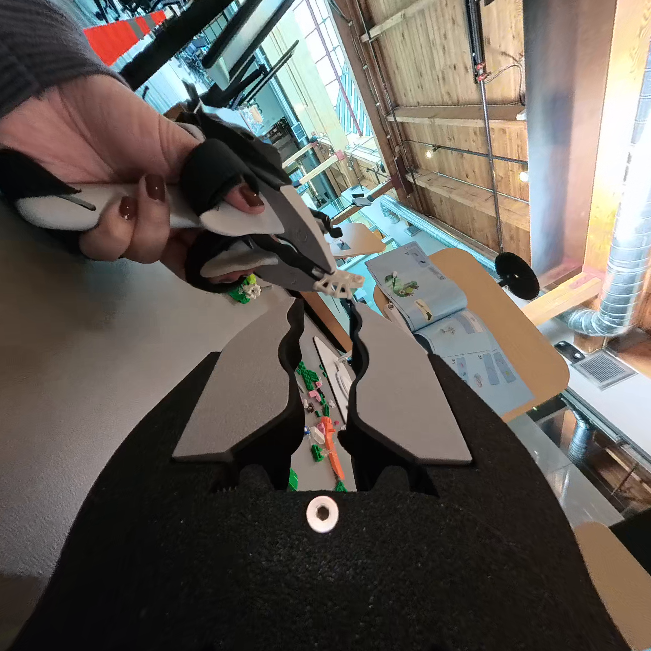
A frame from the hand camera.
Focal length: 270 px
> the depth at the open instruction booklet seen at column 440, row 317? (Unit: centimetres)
It's about 52.3 cm away.
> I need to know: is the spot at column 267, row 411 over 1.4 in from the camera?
Yes.
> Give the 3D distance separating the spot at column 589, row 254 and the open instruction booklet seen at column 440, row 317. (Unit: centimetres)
My estimate is 315.1 cm.
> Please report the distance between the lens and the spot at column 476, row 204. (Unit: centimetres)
About 431.3 cm from the camera.
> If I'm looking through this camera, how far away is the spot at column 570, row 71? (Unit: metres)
The depth is 1.666 m.
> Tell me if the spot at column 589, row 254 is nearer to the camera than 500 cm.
Yes.
